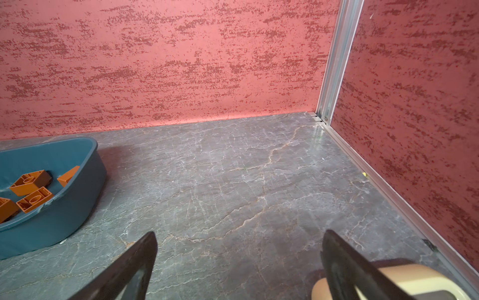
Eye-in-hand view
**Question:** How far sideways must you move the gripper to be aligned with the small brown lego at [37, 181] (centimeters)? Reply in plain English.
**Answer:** Looks like 32.7 centimetres left.

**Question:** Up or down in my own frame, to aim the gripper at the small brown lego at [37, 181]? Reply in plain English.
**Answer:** The gripper should go down.

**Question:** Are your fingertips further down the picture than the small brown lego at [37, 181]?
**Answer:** Yes.

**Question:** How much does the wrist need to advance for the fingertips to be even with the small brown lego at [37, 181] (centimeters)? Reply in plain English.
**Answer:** The small brown lego at [37, 181]: 16.4 centimetres.

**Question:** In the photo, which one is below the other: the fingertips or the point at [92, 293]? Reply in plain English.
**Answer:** The point at [92, 293] appears below the fingertips in the photo.

